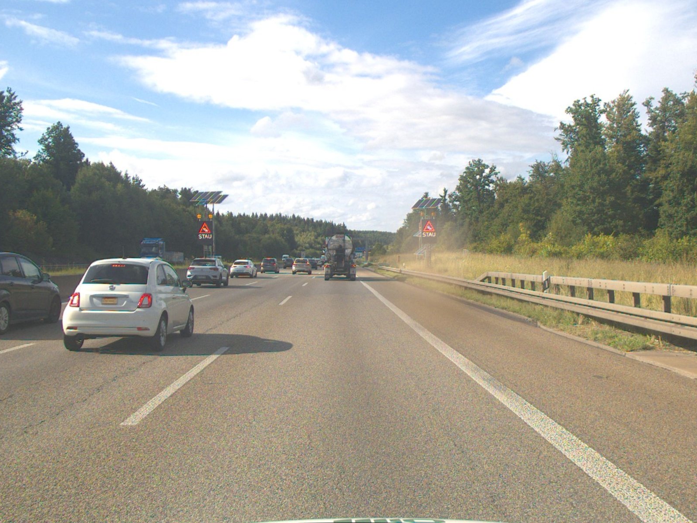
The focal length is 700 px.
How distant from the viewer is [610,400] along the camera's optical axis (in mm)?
8047

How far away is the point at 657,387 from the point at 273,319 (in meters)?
12.0

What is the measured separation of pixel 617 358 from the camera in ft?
38.5

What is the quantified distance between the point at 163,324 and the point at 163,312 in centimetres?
18

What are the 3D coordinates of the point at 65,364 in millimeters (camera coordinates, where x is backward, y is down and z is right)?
(-10744, 1488, -4315)

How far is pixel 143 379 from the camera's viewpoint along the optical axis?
31.1ft

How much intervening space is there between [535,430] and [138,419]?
12.7 feet

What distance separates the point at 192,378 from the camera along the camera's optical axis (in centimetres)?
950

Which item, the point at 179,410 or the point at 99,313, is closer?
the point at 179,410

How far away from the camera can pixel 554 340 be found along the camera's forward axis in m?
14.4

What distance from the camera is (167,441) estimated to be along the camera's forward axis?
6.18 metres

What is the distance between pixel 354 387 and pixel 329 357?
2.87 m

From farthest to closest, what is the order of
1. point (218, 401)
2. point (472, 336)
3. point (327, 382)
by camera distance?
point (472, 336), point (327, 382), point (218, 401)

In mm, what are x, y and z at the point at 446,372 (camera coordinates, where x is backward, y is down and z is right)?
(-10065, 1520, 1407)

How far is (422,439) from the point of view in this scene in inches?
247

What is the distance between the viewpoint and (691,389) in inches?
345

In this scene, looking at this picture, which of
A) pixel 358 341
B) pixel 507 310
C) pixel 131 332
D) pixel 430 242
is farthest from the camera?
pixel 430 242

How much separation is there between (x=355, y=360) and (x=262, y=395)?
125 inches

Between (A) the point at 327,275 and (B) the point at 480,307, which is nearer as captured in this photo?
(B) the point at 480,307

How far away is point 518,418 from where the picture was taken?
7.07 m

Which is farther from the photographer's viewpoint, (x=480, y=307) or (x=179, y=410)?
(x=480, y=307)

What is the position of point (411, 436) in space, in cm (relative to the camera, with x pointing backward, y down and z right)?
(-632, 149, 56)

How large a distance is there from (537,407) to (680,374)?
11.3 ft
